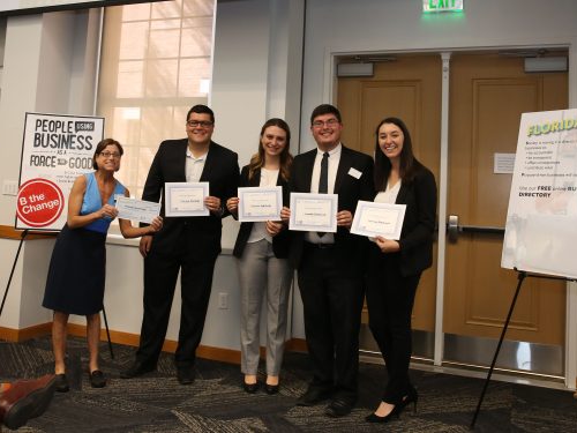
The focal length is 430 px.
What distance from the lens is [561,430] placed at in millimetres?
2171

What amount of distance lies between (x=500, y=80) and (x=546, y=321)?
176cm

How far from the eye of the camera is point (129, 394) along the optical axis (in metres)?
2.48

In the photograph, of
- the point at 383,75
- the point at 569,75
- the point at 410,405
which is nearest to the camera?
the point at 410,405

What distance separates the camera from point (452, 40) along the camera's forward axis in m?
3.09

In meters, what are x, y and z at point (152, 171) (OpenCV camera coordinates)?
(-0.84, -0.28, 2.74)

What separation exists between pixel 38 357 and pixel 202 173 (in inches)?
70.1

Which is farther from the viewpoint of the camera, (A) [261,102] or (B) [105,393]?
(A) [261,102]

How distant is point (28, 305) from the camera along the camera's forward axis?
138 inches

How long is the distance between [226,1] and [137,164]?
4.85 ft

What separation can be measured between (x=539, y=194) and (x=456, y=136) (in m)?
1.23

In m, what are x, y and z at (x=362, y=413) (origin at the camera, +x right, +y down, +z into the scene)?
(0.39, 1.04, 2.27)

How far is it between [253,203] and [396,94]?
168 centimetres

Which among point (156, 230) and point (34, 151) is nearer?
point (156, 230)

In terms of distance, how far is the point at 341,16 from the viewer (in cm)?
339

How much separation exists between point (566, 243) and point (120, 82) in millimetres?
3516

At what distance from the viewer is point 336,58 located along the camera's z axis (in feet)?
11.4

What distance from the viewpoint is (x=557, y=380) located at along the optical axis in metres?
2.86

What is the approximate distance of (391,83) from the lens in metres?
3.37

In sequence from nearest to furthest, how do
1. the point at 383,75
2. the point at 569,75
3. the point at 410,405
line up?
the point at 410,405 < the point at 569,75 < the point at 383,75

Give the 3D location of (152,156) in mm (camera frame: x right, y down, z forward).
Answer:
(-1118, -497, 3654)

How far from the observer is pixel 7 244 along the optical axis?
3504 millimetres

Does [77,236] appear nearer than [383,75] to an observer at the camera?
Yes
